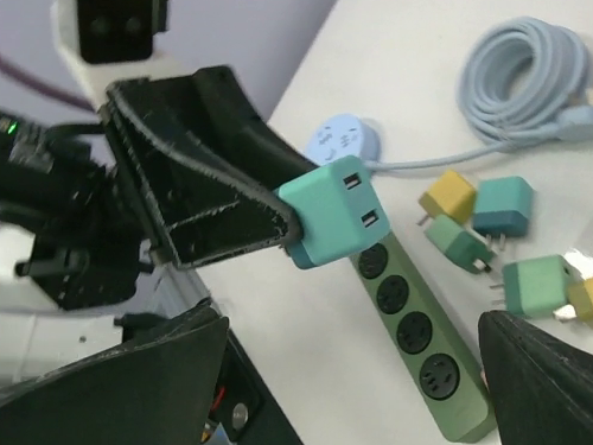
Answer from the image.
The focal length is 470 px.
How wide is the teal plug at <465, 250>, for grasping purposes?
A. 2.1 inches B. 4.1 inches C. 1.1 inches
C. 1.1 inches
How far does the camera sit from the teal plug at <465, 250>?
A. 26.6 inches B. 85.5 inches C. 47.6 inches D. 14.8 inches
D. 14.8 inches
